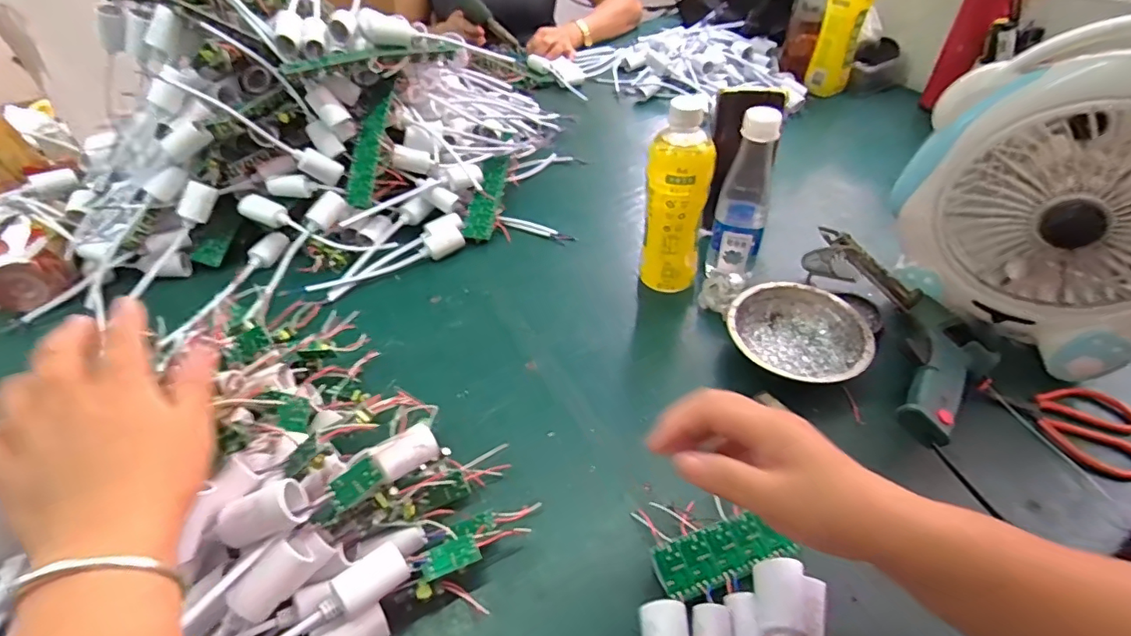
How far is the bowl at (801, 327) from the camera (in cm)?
51.6
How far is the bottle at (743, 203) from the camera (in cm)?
54.7
